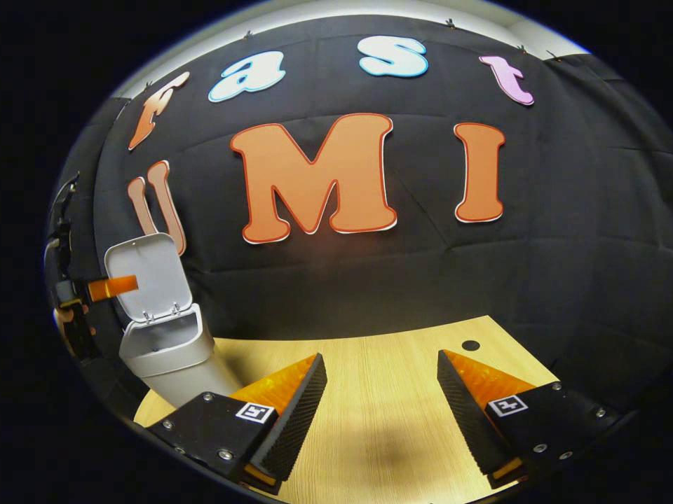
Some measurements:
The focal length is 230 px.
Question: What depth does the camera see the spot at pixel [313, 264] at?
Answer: 57.5 centimetres

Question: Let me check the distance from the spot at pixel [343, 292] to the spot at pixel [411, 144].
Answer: 47.5 centimetres

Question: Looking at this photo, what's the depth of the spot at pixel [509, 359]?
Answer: 39.7 centimetres

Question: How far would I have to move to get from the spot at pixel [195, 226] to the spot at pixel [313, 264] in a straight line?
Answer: 35.9 centimetres

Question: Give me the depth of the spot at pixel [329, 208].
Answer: 51.9 centimetres

